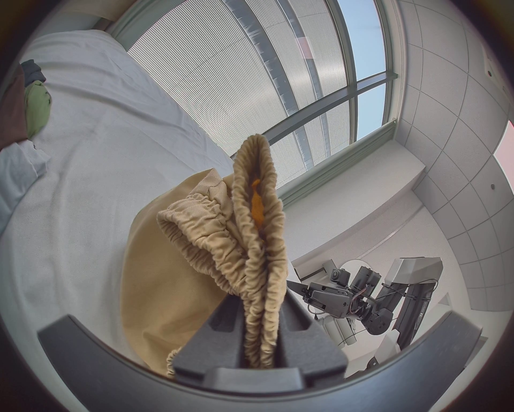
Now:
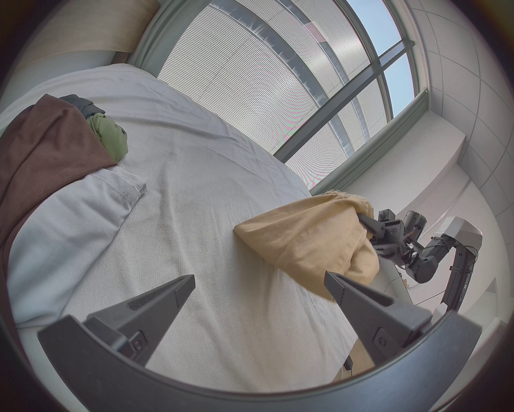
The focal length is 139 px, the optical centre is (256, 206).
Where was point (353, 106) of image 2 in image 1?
[321, 122]
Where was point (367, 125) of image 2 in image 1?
[331, 143]
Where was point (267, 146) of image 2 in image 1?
[228, 148]
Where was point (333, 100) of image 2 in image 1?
[302, 112]
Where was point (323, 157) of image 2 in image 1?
[282, 167]
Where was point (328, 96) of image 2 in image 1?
[299, 108]
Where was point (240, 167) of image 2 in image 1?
[177, 160]
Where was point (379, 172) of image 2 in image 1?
[335, 190]
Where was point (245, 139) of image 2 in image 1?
[201, 134]
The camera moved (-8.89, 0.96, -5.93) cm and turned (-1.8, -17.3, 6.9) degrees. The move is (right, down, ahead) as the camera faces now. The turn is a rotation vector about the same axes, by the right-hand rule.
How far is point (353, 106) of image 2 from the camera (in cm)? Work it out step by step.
Match in image 1: (321, 122)
Lens distortion: too large to triangulate
Estimated depth: about 108.9 cm
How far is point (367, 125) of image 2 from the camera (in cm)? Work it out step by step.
Match in image 1: (331, 143)
Lens distortion: too large to triangulate
Estimated depth: about 127.1 cm
